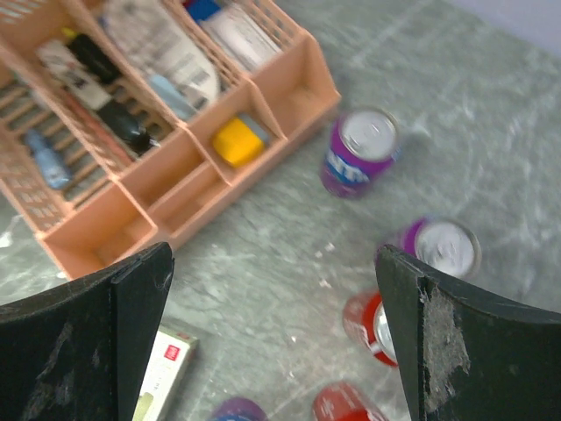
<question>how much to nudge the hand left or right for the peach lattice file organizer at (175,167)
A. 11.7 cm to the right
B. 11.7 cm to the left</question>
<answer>B</answer>
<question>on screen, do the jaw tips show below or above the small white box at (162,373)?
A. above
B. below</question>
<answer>A</answer>
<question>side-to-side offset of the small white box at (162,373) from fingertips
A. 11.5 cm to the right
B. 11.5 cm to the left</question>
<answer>B</answer>
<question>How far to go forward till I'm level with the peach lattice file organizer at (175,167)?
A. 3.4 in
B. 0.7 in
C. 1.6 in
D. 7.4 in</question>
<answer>D</answer>
